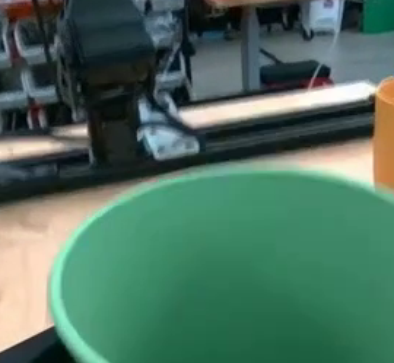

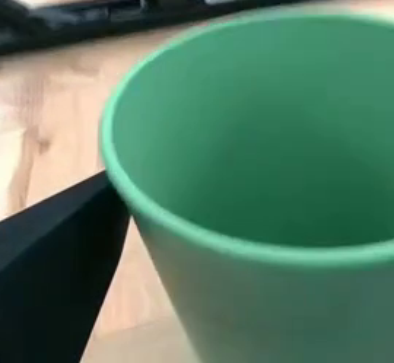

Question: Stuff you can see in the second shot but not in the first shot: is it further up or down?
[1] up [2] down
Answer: 2

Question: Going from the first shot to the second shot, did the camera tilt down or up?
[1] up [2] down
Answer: 2

